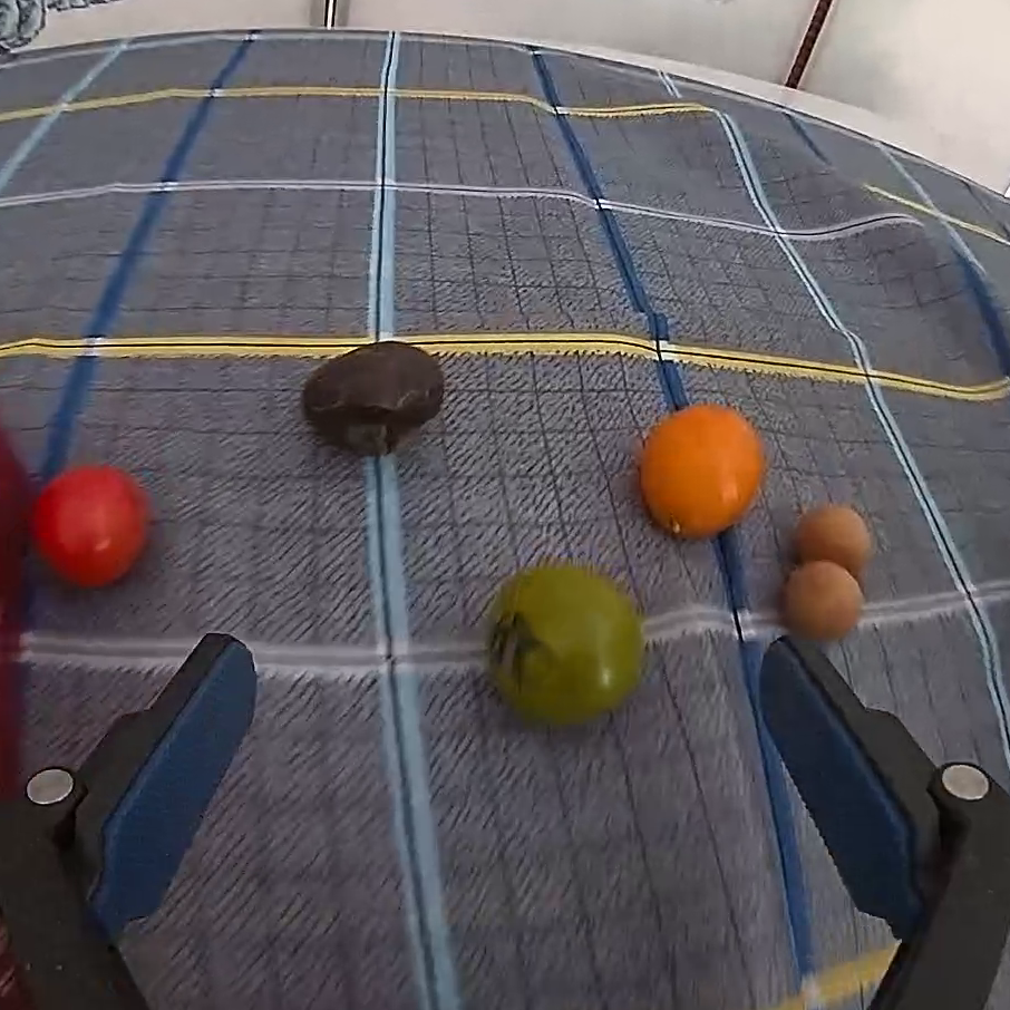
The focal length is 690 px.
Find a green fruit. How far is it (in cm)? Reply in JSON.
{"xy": [566, 642], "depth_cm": 14.2}
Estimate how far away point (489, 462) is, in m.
0.206
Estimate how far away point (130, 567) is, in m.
0.162
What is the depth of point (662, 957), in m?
0.125
